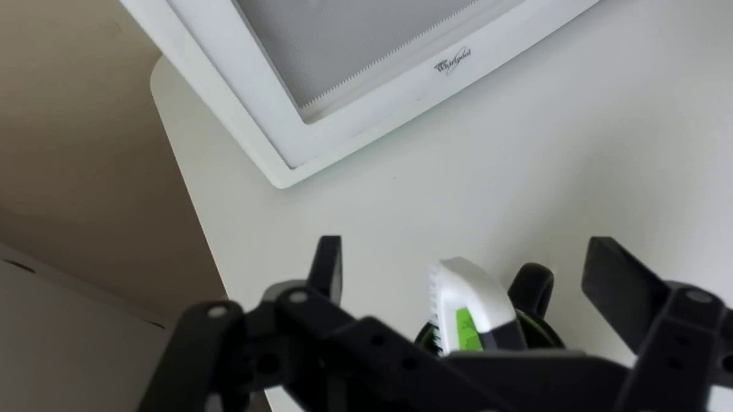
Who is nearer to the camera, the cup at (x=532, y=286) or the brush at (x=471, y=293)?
The brush is closer to the camera.

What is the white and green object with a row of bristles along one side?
A brush

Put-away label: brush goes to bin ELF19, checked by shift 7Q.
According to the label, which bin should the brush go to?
The brush should go to bin ELF19.

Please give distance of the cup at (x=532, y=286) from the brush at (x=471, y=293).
Estimated: 15.1 centimeters.

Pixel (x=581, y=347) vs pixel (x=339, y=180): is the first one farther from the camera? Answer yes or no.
No

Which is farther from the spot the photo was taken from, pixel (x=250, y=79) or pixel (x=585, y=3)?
The farther one is pixel (x=585, y=3).

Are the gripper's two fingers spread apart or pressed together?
Spread apart

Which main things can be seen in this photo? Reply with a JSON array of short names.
["black gripper", "brush", "dark cup", "white Whirlpool appliance", "white surface"]

